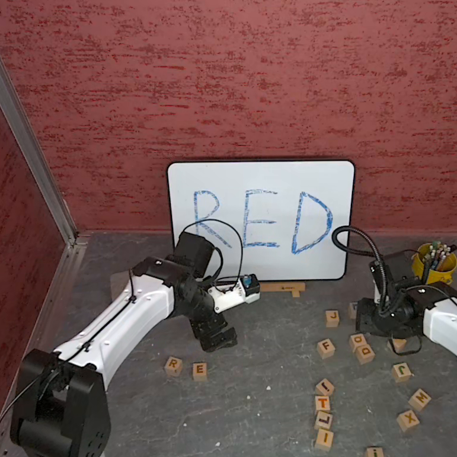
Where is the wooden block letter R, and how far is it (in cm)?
(173, 366), 94.1 cm
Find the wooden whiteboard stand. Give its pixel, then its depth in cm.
(296, 288), 105.4 cm
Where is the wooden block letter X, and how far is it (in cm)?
(406, 421), 86.7 cm
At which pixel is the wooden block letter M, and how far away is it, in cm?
(420, 398), 89.8 cm
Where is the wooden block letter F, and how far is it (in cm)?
(326, 349), 96.7 cm
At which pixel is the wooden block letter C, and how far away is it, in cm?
(400, 372), 93.2 cm
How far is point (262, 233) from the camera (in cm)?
100.3
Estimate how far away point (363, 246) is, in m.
1.220
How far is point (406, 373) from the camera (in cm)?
93.4
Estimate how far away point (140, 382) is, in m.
0.952
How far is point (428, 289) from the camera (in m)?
0.656
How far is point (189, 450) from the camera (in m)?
0.856
